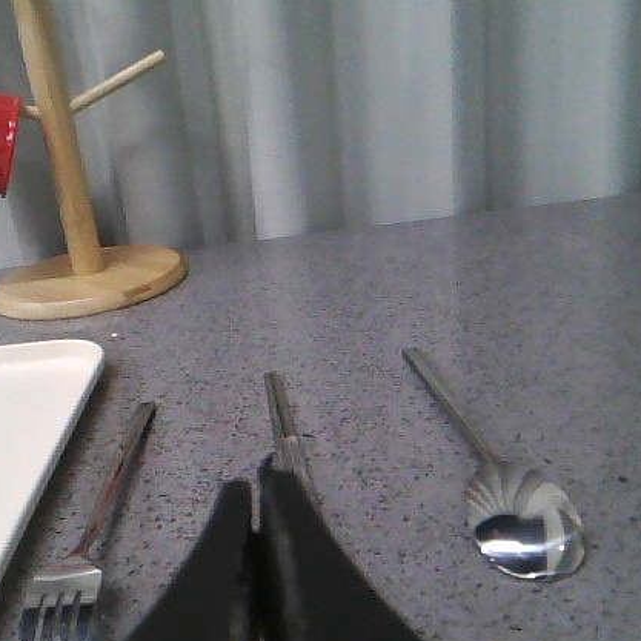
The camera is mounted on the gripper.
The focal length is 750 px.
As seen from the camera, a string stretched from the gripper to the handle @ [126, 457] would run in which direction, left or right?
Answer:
Left.
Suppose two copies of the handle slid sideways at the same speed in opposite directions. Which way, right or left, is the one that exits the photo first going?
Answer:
Left.
